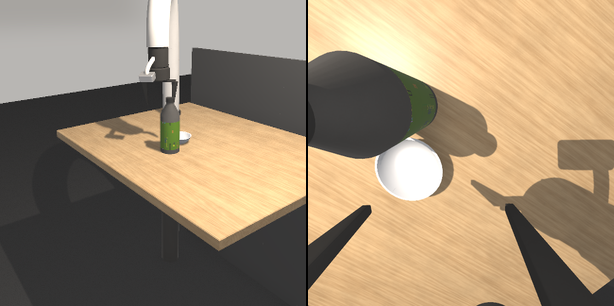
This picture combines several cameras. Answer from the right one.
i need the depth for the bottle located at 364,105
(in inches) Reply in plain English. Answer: The camera is separated from the bottle located at 364,105 by 3.4 inches.
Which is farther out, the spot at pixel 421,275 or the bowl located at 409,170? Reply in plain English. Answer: Comparing the bowl located at 409,170 and the spot at pixel 421,275, the more distant object is the spot at pixel 421,275.
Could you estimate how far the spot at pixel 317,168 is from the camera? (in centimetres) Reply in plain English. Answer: Seen from the camera, the spot at pixel 317,168 lies at a depth of 26.7 centimetres.
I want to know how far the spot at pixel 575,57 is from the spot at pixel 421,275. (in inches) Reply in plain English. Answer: The 3D distance between the spot at pixel 575,57 and the spot at pixel 421,275 comes to 17.0 inches.
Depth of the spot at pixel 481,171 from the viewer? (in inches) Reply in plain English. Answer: The spot at pixel 481,171 has a depth from the camera of 10.1 inches.
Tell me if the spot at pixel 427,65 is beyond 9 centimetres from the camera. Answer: Yes.
